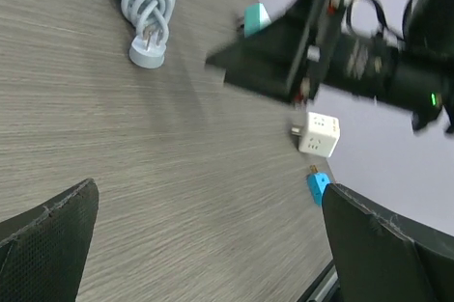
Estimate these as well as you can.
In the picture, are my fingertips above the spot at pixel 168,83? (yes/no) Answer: No.
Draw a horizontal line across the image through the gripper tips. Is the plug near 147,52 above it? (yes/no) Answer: Yes.
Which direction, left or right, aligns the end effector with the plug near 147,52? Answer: left
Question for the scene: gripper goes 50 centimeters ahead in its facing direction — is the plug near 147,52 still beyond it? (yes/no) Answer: No.
